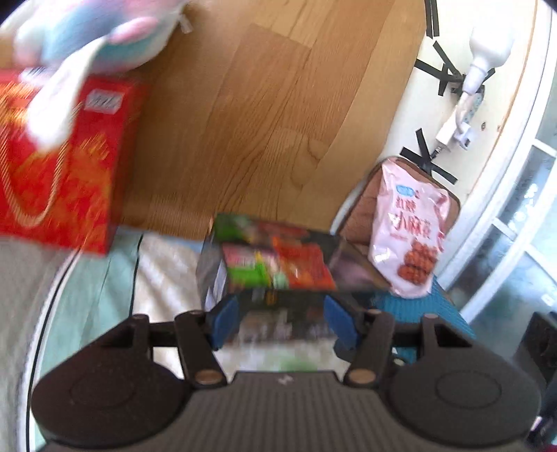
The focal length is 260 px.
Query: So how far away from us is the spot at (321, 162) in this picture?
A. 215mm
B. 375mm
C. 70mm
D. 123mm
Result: B.
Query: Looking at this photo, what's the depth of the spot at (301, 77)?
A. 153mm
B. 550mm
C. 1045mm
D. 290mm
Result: D.
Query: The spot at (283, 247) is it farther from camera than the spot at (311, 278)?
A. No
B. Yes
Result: B.
